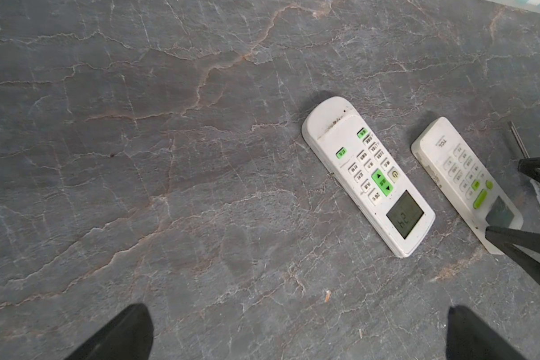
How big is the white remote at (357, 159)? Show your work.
True span ≈ 14.7 cm
Endpoints: (316, 107), (421, 240)
Apparent span = √((421 − 316)² + (240 − 107)²) = 169 px
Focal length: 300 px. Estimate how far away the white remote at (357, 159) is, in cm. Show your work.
Depth = focal length × true span / apparent span = 300 × 14.7 / 169 = 26.1 cm
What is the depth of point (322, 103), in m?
0.276
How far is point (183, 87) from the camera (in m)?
0.252
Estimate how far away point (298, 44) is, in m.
0.304
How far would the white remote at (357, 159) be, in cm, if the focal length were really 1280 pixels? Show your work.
Depth = focal length × true span / apparent span = 1280 × 14.7 / 169 = 111.3 cm
